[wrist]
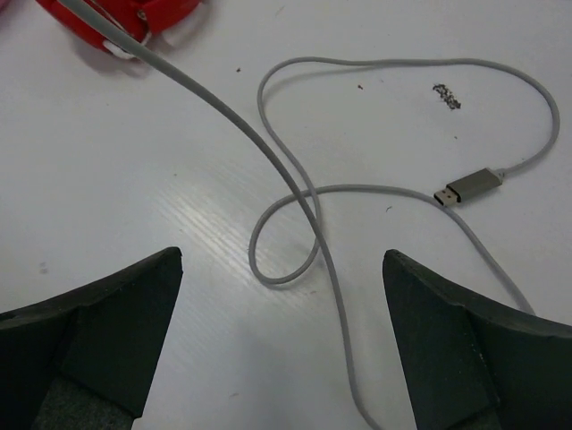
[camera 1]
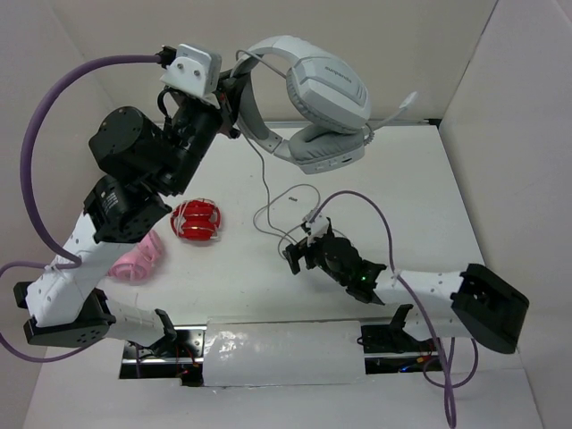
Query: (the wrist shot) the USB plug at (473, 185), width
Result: Around 16 mm, I'd say.
